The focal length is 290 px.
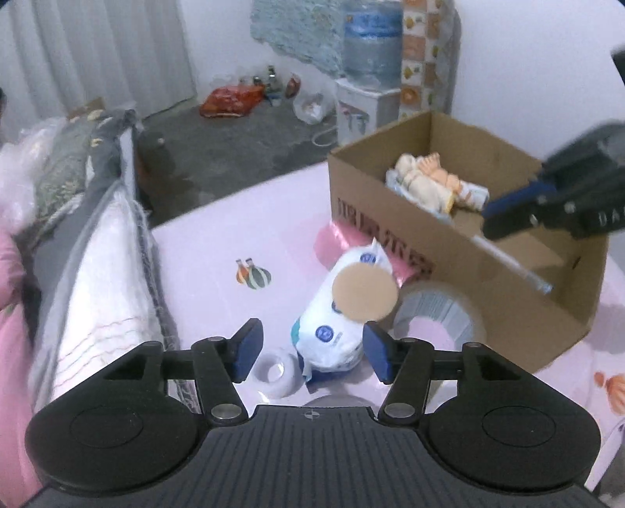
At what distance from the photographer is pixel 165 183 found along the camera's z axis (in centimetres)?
132.1

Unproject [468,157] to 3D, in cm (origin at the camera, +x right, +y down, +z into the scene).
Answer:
(22.8, -15.1, 37.6)

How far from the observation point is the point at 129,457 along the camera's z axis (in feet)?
0.124

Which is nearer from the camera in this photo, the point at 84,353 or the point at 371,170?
the point at 84,353

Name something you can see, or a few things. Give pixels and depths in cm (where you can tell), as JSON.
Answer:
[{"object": "cardboard box", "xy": [461, 274], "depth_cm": 24.4}, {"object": "white wipes pack", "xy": [344, 313], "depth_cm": 21.7}, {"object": "small white tape roll", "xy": [275, 371]}, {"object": "round tan disc", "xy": [365, 291], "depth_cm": 22.5}, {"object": "pink table cover", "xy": [234, 242], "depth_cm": 38.2}, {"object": "clear tape roll", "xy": [441, 317]}]

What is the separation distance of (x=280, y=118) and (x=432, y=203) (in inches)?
62.47

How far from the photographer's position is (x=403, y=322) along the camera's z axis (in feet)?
0.868

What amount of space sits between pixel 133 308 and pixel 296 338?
18.1 centimetres

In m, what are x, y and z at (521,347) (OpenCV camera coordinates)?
(0.205, 0.088, 0.229)

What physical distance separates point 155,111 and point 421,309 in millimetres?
2707

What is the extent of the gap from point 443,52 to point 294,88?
1.352 metres

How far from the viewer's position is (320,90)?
1592 mm

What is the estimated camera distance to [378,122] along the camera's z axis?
1.082 m

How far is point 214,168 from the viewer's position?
1.354m

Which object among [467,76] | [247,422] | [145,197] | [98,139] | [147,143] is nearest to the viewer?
[247,422]

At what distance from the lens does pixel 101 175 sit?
1.424ft

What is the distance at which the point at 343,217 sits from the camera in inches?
13.67

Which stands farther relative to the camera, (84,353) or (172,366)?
(84,353)
